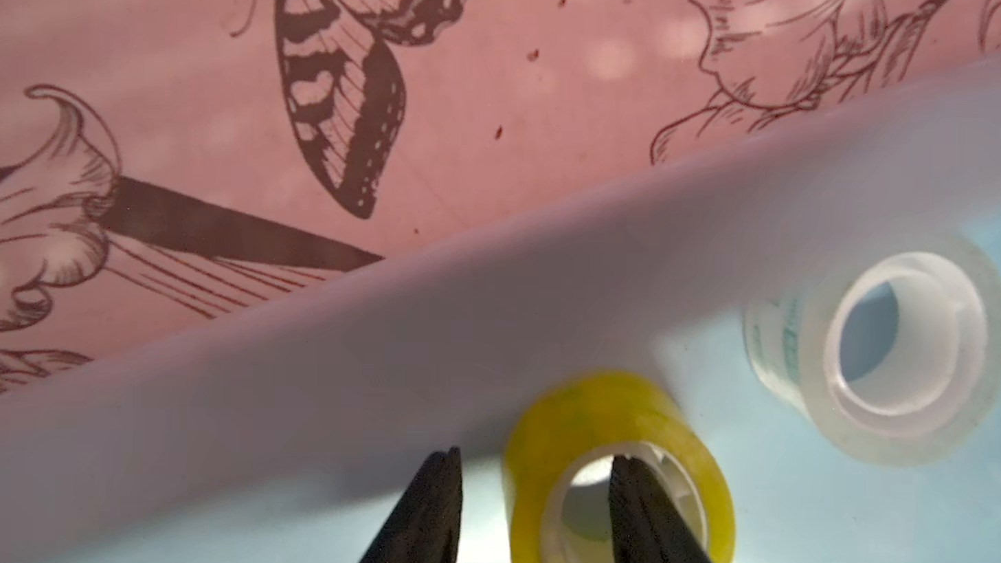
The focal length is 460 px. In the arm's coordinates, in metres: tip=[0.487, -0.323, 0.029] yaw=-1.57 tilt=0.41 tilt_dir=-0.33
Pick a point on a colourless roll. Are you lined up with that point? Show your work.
Colourless roll: pixel (786, 341)
Spot straight below the gripper: (539, 481)
Gap right in the picture ≈ 0.049 m
Gap up in the picture ≈ 0.027 m
Picture right, in the arm's axes = (cos(yaw), sin(yaw)) = (cos(-1.57), sin(-1.57)) = (0.001, -1.000)
Picture up, in the arm's axes = (-sin(yaw), cos(yaw)) = (1.000, 0.001)
Move = gap right × picture right + gap up × picture up = 0.049 × (0.001, -1.000) + 0.027 × (1.000, 0.001) = (0.027, -0.049) m
New position = tip + move = (0.487, -0.323) + (0.027, -0.049) = (0.514, -0.372) m
Distance to move = √(0.027² + (-0.049)²) = 0.056 m
Lined up (within 0.02 m)? 0.056 ≥ 0.02, so no
